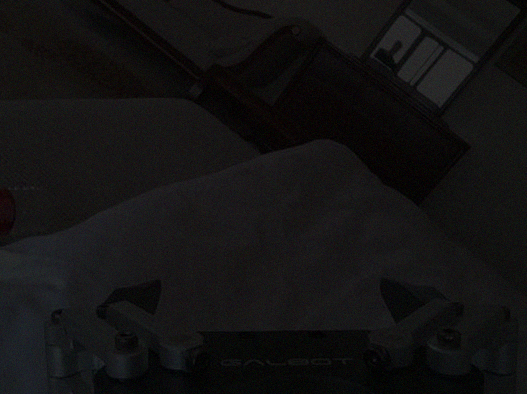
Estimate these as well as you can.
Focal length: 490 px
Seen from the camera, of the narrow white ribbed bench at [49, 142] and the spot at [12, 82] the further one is the spot at [12, 82].
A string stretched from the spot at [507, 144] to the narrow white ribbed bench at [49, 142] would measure 10.3 feet.
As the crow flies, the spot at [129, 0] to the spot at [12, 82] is 4.4 feet.
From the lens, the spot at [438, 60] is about 10.8 feet away.
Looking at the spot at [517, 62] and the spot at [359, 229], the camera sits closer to the spot at [359, 229].
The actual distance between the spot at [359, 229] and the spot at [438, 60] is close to 8.7 feet.
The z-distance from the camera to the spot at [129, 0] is 10.0 feet.
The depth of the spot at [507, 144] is 10.8 feet.
